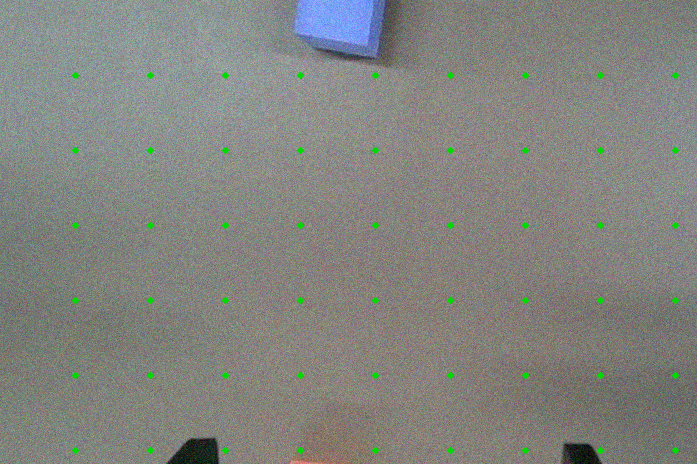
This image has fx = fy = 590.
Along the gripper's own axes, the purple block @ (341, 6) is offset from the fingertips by 5.9 centimetres left, 20.7 centimetres up and 32.0 centimetres forward.
